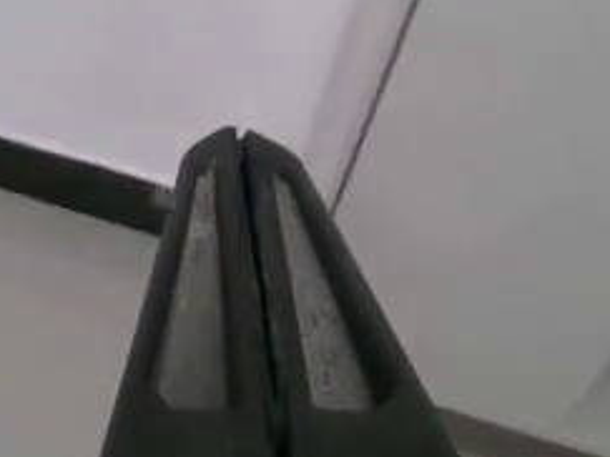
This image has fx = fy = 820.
the spot at (136,66) to the spot at (588,262) depth separation	225 mm.
the spot at (94,292) to the spot at (415,33) depth separation	353 mm.
the spot at (21,114) to the spot at (500,149) depth separation	329 mm.
the spot at (53,116) observed depth	927 mm.
